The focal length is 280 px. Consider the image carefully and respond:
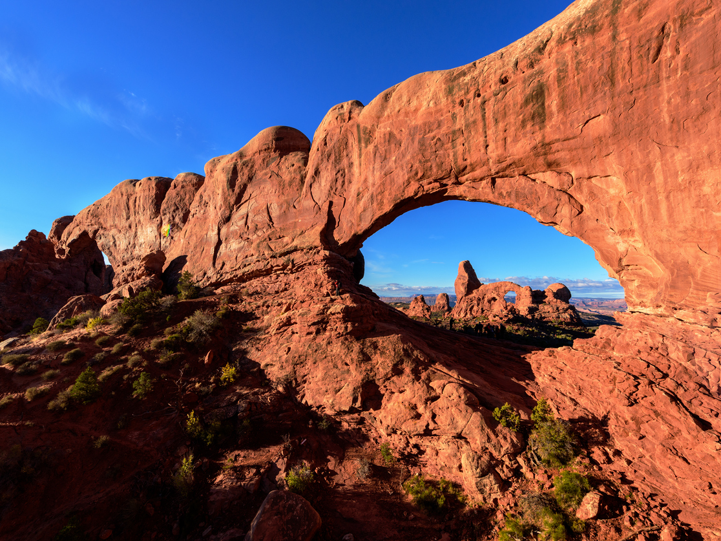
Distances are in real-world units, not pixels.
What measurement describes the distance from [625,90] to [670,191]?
15.7ft

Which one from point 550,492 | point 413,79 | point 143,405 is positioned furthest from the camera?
point 413,79

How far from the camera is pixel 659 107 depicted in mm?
11876

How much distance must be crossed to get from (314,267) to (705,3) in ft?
68.0

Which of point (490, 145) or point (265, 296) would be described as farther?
point (265, 296)

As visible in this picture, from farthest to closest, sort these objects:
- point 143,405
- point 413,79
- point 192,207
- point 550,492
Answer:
point 192,207 > point 413,79 > point 143,405 > point 550,492

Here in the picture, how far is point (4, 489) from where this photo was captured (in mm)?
9619

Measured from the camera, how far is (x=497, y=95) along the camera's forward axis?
1540cm

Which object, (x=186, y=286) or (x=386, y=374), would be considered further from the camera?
(x=186, y=286)

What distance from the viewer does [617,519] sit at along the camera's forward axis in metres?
9.28

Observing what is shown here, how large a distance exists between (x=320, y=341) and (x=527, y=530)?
10.8 metres

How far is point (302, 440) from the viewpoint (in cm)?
1276

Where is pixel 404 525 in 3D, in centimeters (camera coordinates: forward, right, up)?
(1021, 155, -918)

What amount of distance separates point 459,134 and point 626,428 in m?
15.7

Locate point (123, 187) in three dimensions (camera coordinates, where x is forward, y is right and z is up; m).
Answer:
(31.98, -27.28, 9.50)

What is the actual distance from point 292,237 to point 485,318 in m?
34.8

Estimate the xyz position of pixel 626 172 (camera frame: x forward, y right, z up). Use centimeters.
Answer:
(1272, 1177, 434)

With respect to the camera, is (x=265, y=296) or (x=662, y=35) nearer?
(x=662, y=35)

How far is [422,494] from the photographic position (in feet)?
35.9

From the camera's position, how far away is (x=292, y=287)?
19336 mm

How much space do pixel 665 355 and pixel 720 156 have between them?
25.7 ft

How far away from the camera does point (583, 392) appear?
40.7 feet

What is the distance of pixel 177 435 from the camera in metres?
12.7
